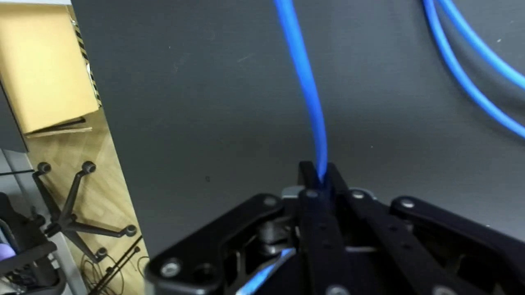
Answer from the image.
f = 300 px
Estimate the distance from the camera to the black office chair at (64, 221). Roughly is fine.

about 1.60 m

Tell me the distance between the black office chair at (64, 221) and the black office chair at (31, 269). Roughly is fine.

about 0.35 m

